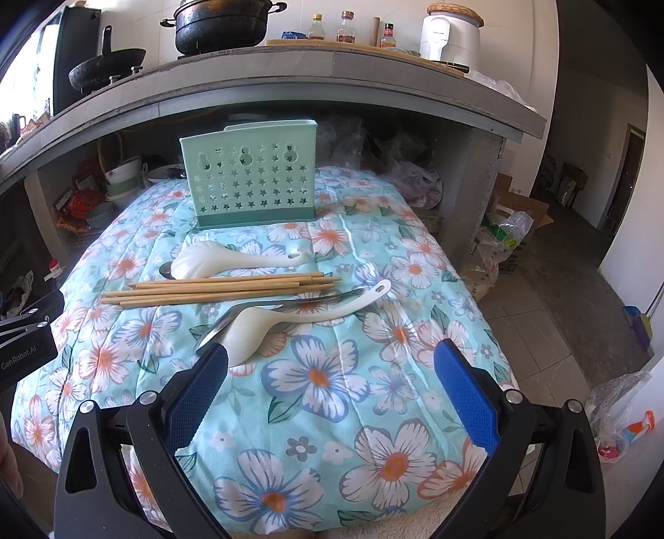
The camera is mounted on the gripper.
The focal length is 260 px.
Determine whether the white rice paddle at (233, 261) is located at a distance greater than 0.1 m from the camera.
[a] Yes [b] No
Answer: [a] Yes
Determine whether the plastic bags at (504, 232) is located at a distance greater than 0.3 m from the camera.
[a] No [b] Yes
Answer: [b] Yes
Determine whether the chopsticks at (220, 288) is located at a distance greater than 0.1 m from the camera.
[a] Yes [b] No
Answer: [a] Yes
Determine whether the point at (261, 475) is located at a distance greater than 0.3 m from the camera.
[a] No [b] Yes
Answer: [a] No
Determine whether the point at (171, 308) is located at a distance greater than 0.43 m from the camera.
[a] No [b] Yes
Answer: [a] No
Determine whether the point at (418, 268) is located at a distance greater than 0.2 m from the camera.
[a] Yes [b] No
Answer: [a] Yes
